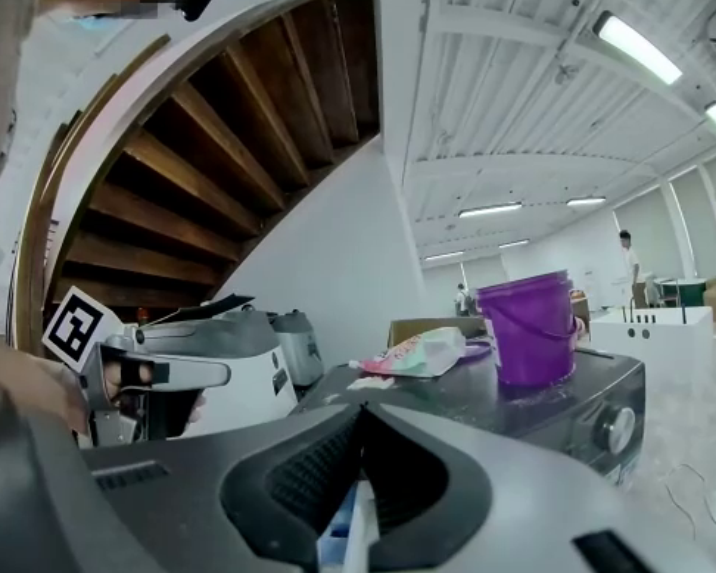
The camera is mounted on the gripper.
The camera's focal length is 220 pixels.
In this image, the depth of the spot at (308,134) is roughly 4.5 feet.
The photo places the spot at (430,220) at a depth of 12.9 feet.
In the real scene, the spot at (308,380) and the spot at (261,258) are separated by 3.4 feet, point to point.
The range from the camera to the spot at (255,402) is 1.6 feet.
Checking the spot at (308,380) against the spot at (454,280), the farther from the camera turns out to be the spot at (454,280).
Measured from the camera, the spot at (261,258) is 5.6 feet away.
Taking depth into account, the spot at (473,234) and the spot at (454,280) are 3.3 feet apart.
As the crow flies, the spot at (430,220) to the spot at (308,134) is 10.1 feet.
